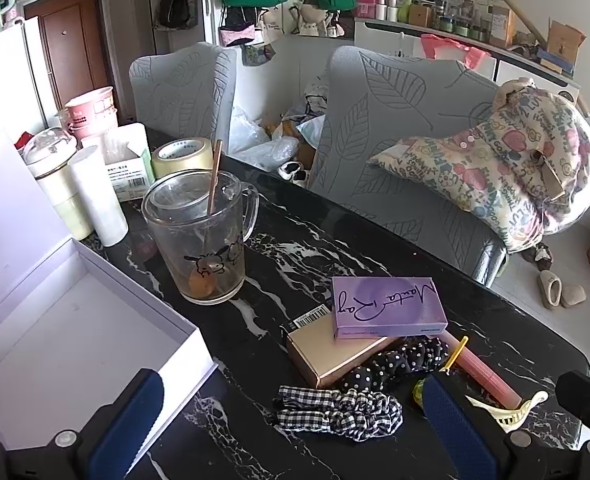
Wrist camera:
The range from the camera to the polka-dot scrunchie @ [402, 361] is 224 mm.
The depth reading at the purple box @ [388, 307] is 228 mm.
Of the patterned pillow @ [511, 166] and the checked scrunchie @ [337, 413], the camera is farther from the patterned pillow.
